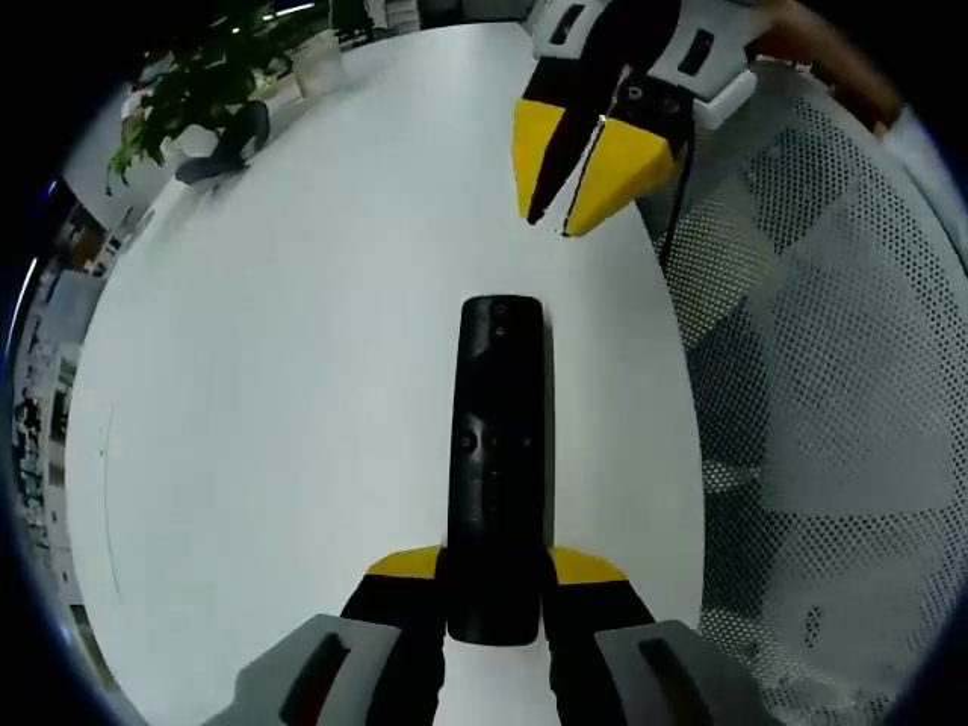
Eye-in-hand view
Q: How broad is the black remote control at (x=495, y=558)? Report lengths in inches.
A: 1.4 in
